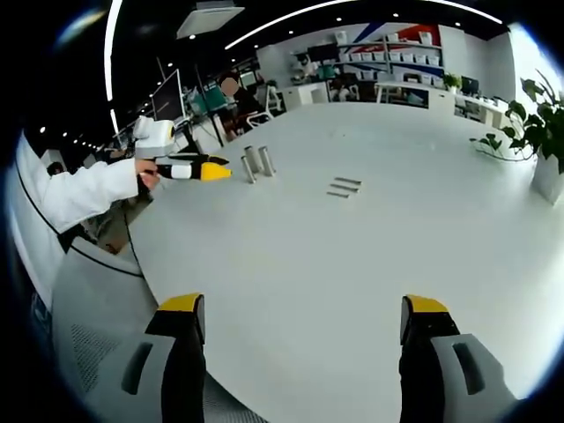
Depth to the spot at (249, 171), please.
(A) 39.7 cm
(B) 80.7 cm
A
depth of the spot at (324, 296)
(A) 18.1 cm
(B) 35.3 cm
A
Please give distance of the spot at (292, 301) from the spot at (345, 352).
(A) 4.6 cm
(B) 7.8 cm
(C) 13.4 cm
B
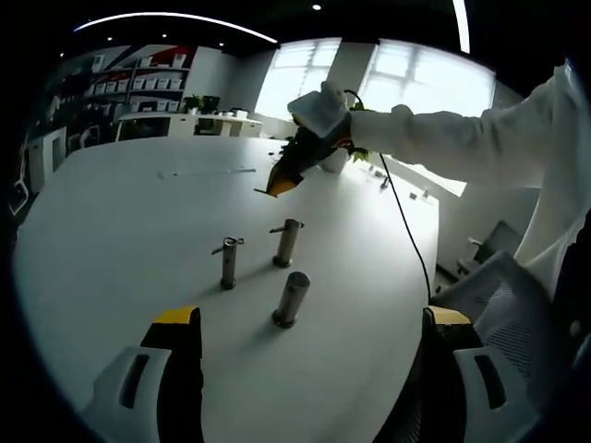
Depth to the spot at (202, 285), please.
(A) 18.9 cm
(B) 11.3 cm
A
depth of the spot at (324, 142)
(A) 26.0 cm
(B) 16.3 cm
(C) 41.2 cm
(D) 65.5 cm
A
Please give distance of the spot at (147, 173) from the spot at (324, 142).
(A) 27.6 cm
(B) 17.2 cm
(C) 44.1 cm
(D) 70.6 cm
C
